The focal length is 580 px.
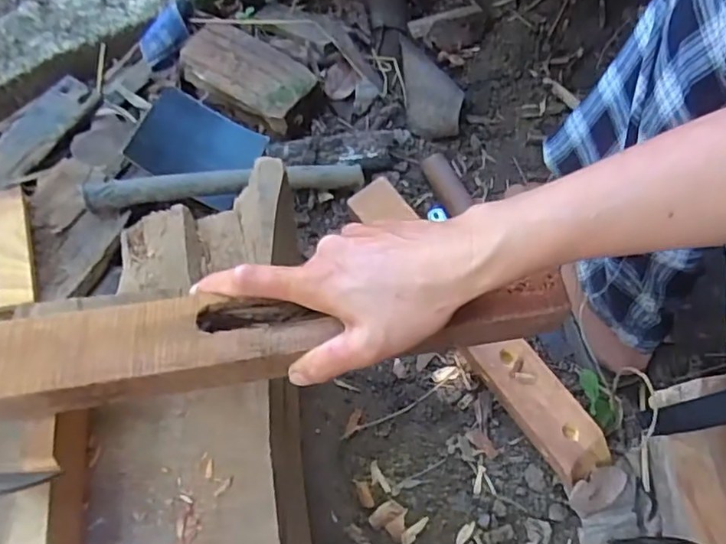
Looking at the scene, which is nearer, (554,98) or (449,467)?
(449,467)

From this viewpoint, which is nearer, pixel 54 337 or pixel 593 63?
pixel 54 337

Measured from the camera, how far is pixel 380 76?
2.345 feet

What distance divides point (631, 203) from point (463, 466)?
0.351m

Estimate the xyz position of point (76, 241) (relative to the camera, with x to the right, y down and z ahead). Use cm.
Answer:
(-27.4, -3.0, 58.2)

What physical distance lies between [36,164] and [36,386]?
1.298 feet

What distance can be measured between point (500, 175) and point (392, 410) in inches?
12.17

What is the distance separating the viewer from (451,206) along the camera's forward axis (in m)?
0.673

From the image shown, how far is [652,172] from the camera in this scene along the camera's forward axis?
282 millimetres

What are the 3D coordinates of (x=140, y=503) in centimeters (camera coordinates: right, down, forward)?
(-14.4, 15.2, 38.9)

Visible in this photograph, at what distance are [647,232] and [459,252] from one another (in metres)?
0.095

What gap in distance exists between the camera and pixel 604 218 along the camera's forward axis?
0.945 ft

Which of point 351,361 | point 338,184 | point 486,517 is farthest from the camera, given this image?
point 338,184

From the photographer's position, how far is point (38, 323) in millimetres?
341

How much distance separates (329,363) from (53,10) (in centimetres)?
61.6

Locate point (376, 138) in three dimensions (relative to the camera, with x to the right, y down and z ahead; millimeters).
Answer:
(18, -152, 670)

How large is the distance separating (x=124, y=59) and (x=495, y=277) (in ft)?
1.953

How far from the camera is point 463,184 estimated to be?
685 mm

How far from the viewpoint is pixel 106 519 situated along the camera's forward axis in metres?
0.386

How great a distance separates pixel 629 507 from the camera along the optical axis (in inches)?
20.60

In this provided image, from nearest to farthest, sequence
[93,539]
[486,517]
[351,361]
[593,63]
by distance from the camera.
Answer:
[351,361] → [93,539] → [486,517] → [593,63]

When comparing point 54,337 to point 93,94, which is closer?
point 54,337

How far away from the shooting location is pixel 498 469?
55.6cm
